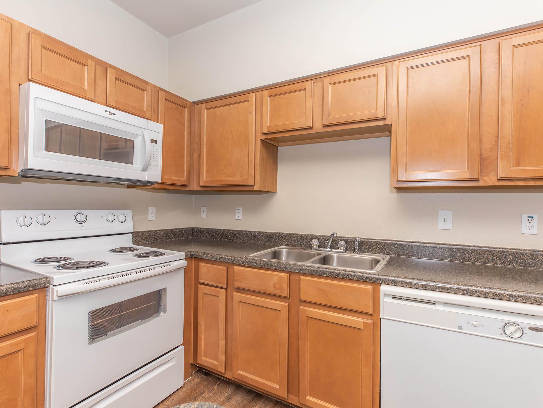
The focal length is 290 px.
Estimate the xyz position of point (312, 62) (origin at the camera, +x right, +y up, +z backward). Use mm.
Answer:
(317, 1083, -2213)

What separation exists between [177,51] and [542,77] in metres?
2.82

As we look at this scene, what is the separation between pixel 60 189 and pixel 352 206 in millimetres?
2014

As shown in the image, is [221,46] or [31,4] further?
[221,46]

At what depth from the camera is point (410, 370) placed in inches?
54.1

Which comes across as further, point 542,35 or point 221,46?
point 221,46

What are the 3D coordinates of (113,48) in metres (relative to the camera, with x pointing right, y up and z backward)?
(-1.28, 1.26, -2.34)

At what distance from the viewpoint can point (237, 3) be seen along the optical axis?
7.94ft

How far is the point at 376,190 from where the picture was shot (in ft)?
6.67

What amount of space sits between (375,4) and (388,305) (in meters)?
1.96

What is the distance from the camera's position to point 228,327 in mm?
1933

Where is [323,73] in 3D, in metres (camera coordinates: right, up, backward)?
(0.34, 0.85, -1.89)

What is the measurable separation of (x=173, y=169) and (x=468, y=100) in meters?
1.99

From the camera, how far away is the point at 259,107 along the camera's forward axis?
2.14m

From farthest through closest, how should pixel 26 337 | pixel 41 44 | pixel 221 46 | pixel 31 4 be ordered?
pixel 221 46 > pixel 31 4 > pixel 41 44 > pixel 26 337

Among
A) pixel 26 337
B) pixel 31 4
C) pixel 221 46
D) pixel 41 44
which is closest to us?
pixel 26 337

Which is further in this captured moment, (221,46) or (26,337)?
(221,46)

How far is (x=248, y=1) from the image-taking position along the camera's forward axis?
2.40m

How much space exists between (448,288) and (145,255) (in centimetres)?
170

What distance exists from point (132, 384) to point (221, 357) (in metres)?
0.55

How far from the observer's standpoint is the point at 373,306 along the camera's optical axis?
57.4 inches

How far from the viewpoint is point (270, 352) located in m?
1.77

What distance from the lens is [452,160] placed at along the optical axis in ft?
5.12
